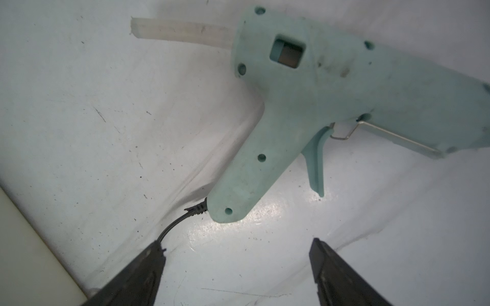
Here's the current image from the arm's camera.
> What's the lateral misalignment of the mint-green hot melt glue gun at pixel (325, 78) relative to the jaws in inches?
1.7 inches right
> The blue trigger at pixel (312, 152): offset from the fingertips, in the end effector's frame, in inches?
1.9 inches right; 1.4 inches up; 1.6 inches forward
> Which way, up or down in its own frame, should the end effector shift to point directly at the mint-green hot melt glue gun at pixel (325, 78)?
Up
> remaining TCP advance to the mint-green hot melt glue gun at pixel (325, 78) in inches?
Around 1.3 inches
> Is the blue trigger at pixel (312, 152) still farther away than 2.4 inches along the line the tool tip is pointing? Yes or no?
No
